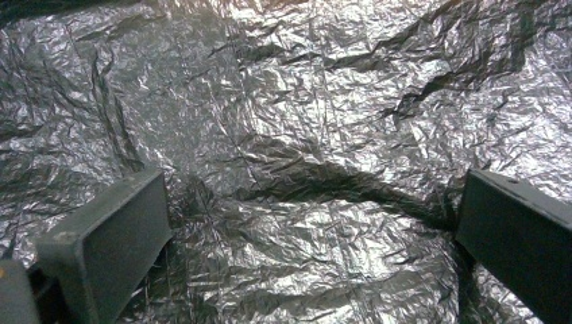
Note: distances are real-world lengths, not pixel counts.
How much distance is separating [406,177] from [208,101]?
8.3cm

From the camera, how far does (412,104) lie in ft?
0.392

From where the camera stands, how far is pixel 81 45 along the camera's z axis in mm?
133

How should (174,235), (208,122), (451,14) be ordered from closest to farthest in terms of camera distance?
(174,235), (208,122), (451,14)

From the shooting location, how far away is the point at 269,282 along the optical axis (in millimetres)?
94

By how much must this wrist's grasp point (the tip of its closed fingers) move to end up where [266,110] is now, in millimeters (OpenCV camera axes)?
(-16, -27, 6)

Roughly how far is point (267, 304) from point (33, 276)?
0.213 feet

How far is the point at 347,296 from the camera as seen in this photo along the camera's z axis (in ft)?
0.317

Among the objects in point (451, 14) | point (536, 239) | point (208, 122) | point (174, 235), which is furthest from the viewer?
point (451, 14)

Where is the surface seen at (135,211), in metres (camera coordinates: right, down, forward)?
(-0.035, 0.012, 0.069)

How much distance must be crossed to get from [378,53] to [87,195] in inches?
5.18

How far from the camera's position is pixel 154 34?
13.7 centimetres

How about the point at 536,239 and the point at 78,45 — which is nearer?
the point at 536,239

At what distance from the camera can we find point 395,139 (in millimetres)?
113

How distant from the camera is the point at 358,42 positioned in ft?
0.442

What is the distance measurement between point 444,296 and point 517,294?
1.18 inches

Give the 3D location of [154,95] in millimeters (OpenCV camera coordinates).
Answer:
(-55, -28, 122)

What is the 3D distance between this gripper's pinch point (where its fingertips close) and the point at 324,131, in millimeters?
19

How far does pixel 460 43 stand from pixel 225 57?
105 mm

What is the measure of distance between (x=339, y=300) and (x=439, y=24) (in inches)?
5.14

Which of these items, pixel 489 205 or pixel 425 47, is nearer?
pixel 489 205

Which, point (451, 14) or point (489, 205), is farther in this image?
point (451, 14)

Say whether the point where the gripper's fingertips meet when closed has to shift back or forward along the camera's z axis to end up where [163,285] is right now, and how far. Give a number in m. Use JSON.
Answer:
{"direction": "back", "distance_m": 0.022}

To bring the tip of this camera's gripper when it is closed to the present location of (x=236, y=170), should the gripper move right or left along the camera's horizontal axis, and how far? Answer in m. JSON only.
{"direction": "left", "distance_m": 0.027}

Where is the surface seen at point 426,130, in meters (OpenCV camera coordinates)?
(0.055, -0.012, 0.114)

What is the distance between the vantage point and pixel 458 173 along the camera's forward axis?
0.108 metres

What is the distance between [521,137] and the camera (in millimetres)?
113
